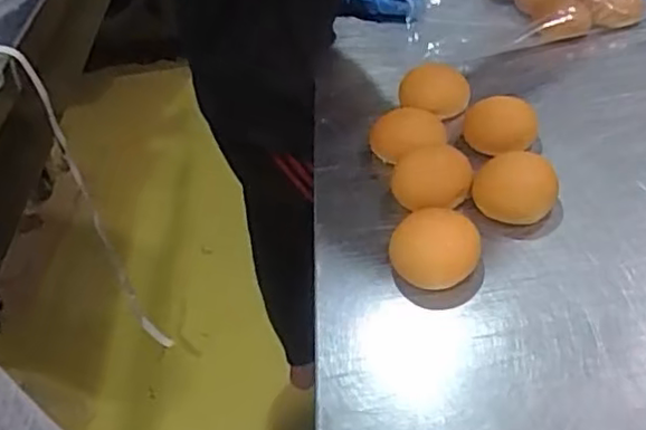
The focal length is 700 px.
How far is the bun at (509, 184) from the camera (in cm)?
74.9
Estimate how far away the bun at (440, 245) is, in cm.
68.0
